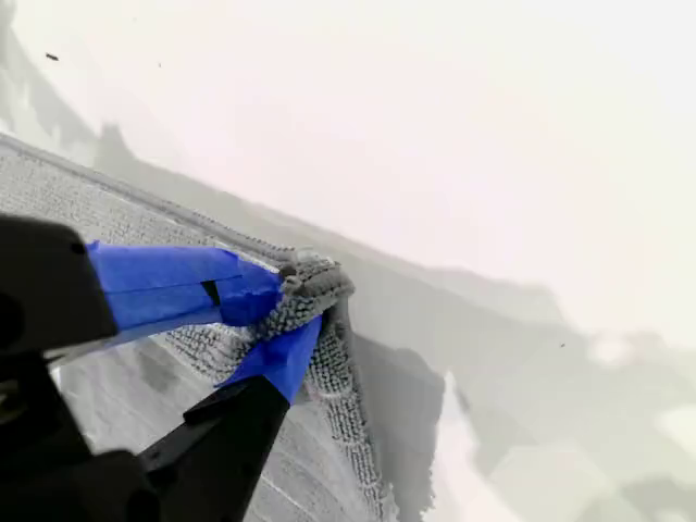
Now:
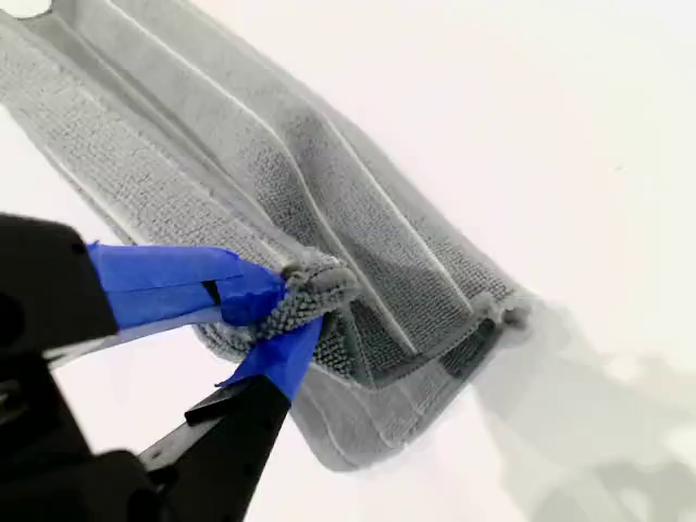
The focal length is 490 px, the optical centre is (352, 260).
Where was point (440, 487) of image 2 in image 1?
out of view
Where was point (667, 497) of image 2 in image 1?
out of view
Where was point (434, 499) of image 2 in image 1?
out of view
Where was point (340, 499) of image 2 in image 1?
out of view
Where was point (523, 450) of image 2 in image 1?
out of view
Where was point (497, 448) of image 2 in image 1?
out of view
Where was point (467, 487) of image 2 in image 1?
out of view
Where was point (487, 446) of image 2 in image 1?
out of view
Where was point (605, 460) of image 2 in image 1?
out of view
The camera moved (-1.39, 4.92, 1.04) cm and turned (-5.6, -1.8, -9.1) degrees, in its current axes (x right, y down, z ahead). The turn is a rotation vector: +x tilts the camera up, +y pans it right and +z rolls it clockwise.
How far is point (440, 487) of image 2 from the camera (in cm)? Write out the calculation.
Same point in image 1: out of view, so can't triangulate
Depth ~ 23.3 cm
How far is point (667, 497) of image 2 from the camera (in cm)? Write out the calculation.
Same point in image 1: out of view, so can't triangulate
Depth ~ 17.2 cm
